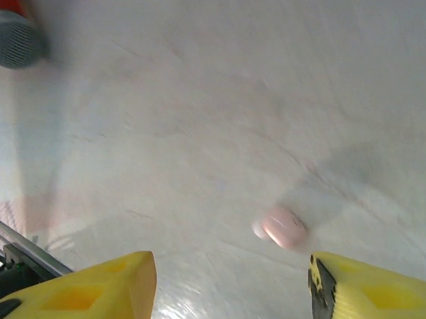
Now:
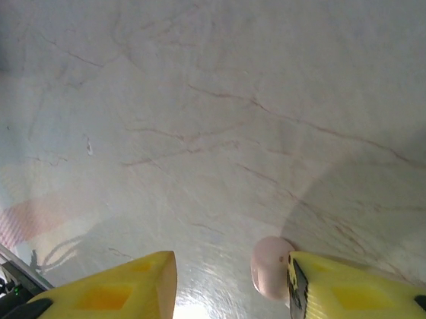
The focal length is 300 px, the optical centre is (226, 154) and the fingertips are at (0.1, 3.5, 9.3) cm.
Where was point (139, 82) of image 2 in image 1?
[182, 71]
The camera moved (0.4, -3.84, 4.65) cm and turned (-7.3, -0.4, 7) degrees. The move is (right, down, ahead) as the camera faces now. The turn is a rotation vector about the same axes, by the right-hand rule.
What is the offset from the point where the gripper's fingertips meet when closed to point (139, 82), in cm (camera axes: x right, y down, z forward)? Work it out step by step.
Match in image 1: (182, 71)
Lens distortion: small
Without the rotation = (182, 71) rotated by (7.3, 0.4, -7) degrees = (170, 35)
Disparity in y = 35 − 82 = -47 px
Pixels from centre = 35 − 154 = -119 px
Depth = (focal length × move down − pixels from centre × move ahead) ÷ disparity = (300 × (-3.84) − (-119) × 4.65) ÷ (-47) = (-1152 − (-553.35)) ÷ (-47) = -598.65 ÷ (-47) = 12.7 cm
Right of the camera = (x − centre x) × depth ÷ focal length = (139 − 226) × 12.7 ÷ 300 = -3.7 cm
Down from the camera = (y − centre y) × depth ÷ focal length = (82 − 154) × 12.7 ÷ 300 = -3.0 cm
From the fingertips = (right, down, depth) − fingertips = (-3.7, -3.0, 12.7) − (0.1, 3.5, 9.3) = (-3.8, -6.5, 3.4) cm
Between the fingers? no
